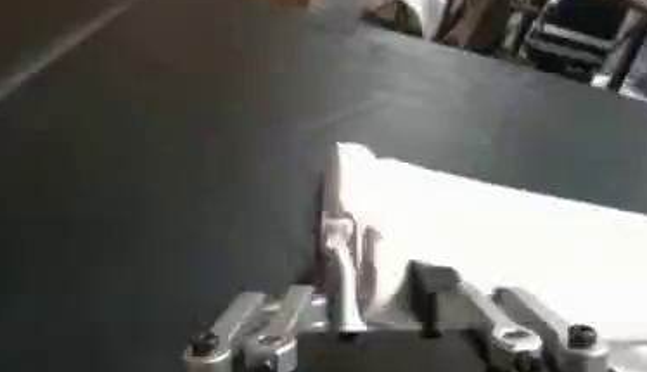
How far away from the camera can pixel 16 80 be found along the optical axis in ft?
1.005

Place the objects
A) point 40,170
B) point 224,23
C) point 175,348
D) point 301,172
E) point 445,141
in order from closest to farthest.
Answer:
point 175,348 → point 40,170 → point 301,172 → point 445,141 → point 224,23

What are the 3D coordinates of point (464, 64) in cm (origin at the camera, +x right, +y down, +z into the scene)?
(13.2, -11.3, 52.0)

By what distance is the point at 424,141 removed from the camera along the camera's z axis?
36.9 centimetres

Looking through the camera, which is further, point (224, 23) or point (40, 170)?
point (224, 23)

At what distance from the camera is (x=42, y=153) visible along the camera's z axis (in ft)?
0.850

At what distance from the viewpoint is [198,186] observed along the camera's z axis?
10.62 inches

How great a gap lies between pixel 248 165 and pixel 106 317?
0.386ft

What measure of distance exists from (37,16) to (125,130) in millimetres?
152

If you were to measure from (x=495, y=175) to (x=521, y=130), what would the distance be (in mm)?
89

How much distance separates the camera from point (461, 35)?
165.3 centimetres

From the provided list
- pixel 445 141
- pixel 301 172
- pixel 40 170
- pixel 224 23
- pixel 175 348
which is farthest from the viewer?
pixel 224 23

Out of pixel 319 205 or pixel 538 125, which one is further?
pixel 538 125

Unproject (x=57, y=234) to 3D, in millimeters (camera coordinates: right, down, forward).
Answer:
(-100, 18, 221)

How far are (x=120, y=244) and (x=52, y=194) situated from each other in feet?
0.131

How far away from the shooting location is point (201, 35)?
0.425 meters

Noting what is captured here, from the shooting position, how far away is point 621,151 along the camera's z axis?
0.436 metres

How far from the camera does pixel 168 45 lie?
394 millimetres

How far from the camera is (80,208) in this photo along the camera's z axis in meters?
0.236

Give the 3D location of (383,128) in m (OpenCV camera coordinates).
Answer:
(0.039, -0.037, 0.369)

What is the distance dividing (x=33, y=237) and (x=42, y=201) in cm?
2.3

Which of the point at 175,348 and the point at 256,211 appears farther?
the point at 256,211

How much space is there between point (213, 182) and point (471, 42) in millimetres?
1444
